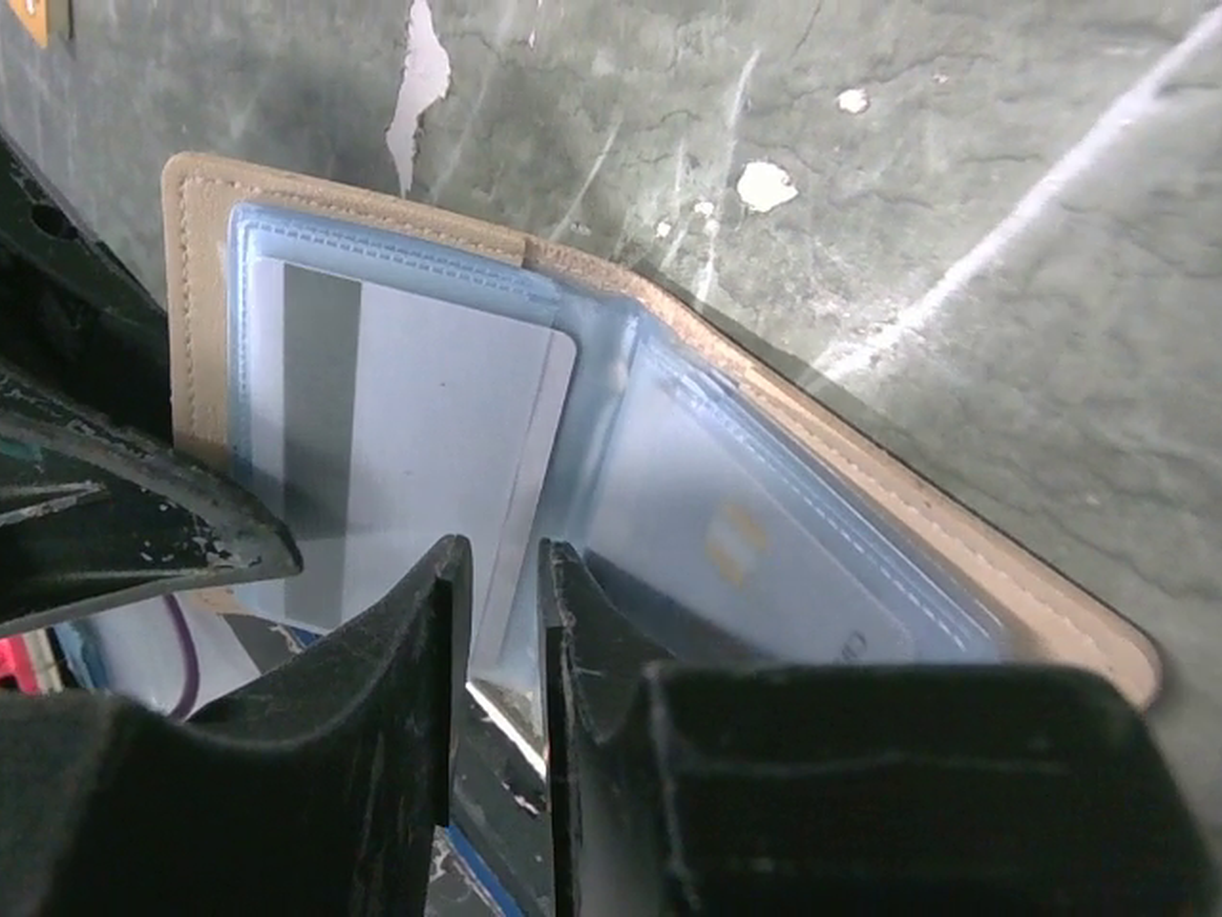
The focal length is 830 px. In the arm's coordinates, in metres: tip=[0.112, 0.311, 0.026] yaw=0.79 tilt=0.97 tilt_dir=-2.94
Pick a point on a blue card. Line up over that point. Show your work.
Blue card: at (743, 545)
Going straight down, the gripper lands at: (522, 551)
Offset right in the image: about 0.043 m
Offset up in the image: about 0.017 m
Image right, in the arm's axes = (cos(yaw), sin(yaw)) = (cos(0.79), sin(0.79)) = (0.704, 0.710)
Image up, in the arm's axes = (-sin(yaw), cos(yaw)) = (-0.710, 0.704)
Move = offset right * image right + offset up * image up = 0.043 * (0.704, 0.710) + 0.017 * (-0.710, 0.704) = (0.018, 0.042) m
Goal = tip + move = (0.112, 0.311) + (0.018, 0.042) = (0.130, 0.353) m
Distance to move = sqrt(0.018^2 + 0.042^2) = 0.046 m
Lined up before the move (within 0.02 m)? 0.046 >= 0.02, so no
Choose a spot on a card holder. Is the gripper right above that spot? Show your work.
Card holder: at (199, 287)
Going straight down, the gripper lands at: (522, 551)
Offset right in the image: about -0.034 m
Offset up in the image: about 0.048 m
Image right, in the arm's axes = (cos(yaw), sin(yaw)) = (cos(0.79), sin(0.79)) = (0.704, 0.710)
Image up, in the arm's axes = (-sin(yaw), cos(yaw)) = (-0.710, 0.704)
Move = offset right * image right + offset up * image up = -0.034 * (0.704, 0.710) + 0.048 * (-0.710, 0.704) = (-0.058, 0.010) m
Goal = tip + move = (0.112, 0.311) + (-0.058, 0.010) = (0.054, 0.321) m
Distance to move = sqrt((-0.058)^2 + 0.010^2) = 0.059 m
Lined up (within 0.02 m)? 0.059 >= 0.02, so no
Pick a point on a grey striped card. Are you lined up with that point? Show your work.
Grey striped card: at (447, 440)
Going straight down, the gripper lands at: (522, 551)
Offset right in the image: about -0.008 m
Offset up in the image: about 0.021 m
Image right, in the arm's axes = (cos(yaw), sin(yaw)) = (cos(0.79), sin(0.79)) = (0.704, 0.710)
Image up, in the arm's axes = (-sin(yaw), cos(yaw)) = (-0.710, 0.704)
Move = offset right * image right + offset up * image up = -0.008 * (0.704, 0.710) + 0.021 * (-0.710, 0.704) = (-0.021, 0.009) m
Goal = tip + move = (0.112, 0.311) + (-0.021, 0.009) = (0.091, 0.320) m
Distance to move = sqrt((-0.021)^2 + 0.009^2) = 0.023 m
Lined up (within 0.02 m)? 0.023 >= 0.02, so no
